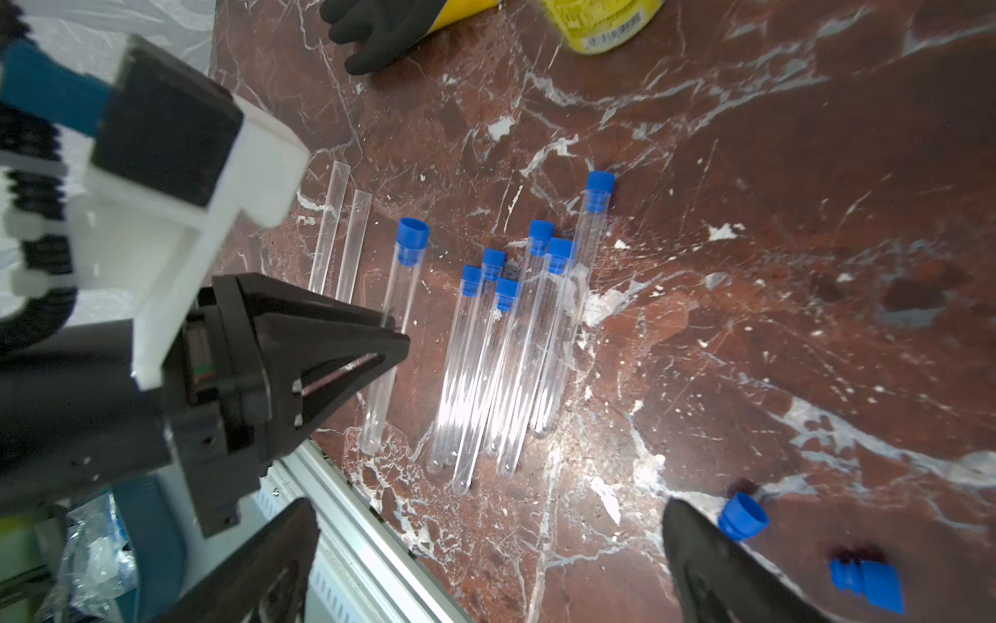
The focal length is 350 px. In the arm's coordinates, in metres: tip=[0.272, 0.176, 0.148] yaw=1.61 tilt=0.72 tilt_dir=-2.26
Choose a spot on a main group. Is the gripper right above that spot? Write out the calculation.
Main group: at (500, 367)
Spot straight below the gripper: (615, 400)
Gap right in the picture ≈ -0.079 m
Gap up in the picture ≈ 0.012 m
Picture right, in the arm's axes = (cos(yaw), sin(yaw)) = (cos(1.61), sin(1.61)) = (-0.039, 0.999)
Picture up, in the arm's axes = (-sin(yaw), cos(yaw)) = (-0.999, -0.039)
Move = gap right × picture right + gap up × picture up = -0.079 × (-0.039, 0.999) + 0.012 × (-0.999, -0.039) = (-0.009, -0.079) m
Target = tip + move = (0.272, 0.176) + (-0.009, -0.079) = (0.263, 0.097) m
Length of the move = √((-0.009)² + (-0.079)²) = 0.080 m
Lined up (within 0.02 m)? 0.080 ≥ 0.02, so no
